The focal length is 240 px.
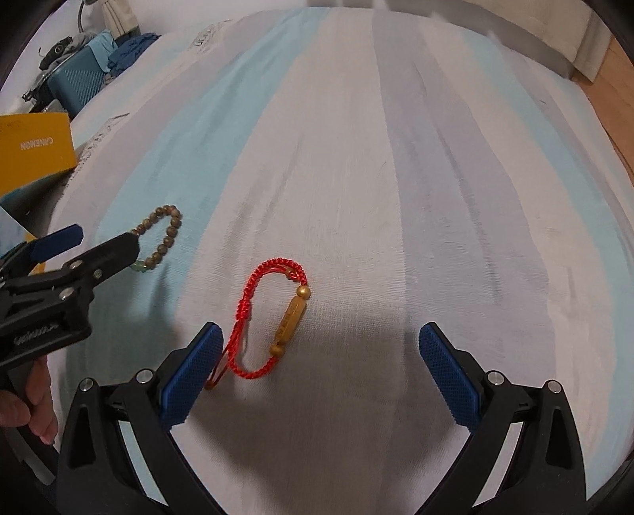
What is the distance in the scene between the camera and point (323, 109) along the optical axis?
0.244 metres

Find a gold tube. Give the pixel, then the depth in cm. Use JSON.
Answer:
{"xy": [290, 320], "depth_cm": 13.5}

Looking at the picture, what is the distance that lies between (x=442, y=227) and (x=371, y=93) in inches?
8.56

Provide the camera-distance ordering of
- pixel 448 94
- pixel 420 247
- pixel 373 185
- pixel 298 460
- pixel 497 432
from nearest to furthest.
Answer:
pixel 497 432 → pixel 298 460 → pixel 420 247 → pixel 373 185 → pixel 448 94

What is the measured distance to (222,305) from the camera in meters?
0.144

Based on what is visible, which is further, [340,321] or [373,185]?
[373,185]

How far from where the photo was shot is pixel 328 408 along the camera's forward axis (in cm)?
12.0

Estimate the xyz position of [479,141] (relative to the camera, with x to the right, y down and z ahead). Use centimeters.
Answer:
(18.9, -14.2, 22.8)

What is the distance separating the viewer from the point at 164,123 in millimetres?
254

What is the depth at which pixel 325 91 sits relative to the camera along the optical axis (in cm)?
26.6

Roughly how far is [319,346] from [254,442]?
0.243 ft

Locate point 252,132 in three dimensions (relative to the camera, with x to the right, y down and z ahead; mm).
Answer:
(-76, -132, 225)

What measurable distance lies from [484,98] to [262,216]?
433 millimetres

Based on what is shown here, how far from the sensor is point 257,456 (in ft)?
0.348

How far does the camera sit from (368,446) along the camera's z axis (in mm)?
109

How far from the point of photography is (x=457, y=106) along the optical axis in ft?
0.870

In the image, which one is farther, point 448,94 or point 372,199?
point 448,94

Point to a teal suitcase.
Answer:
(77, 84)

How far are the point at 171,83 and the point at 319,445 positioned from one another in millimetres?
605
